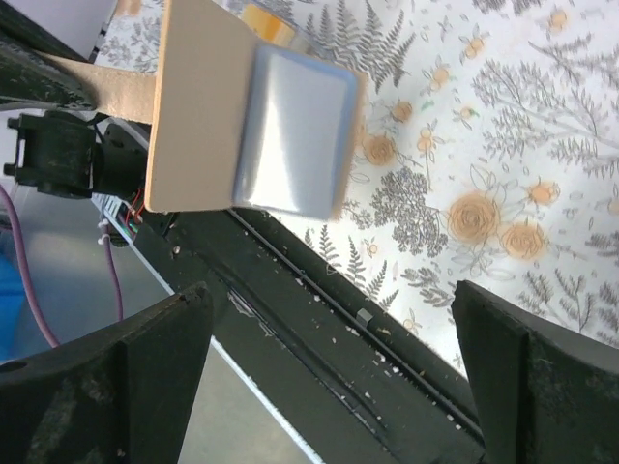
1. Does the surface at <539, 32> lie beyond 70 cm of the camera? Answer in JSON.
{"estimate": false}
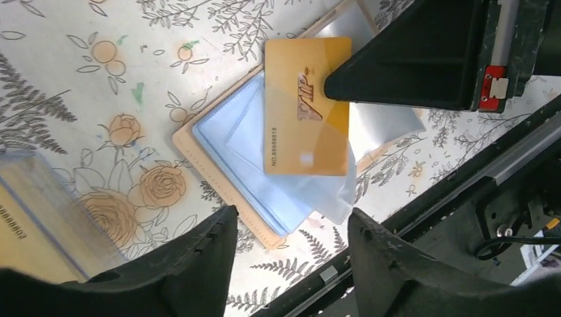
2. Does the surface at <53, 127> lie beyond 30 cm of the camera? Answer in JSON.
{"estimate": false}
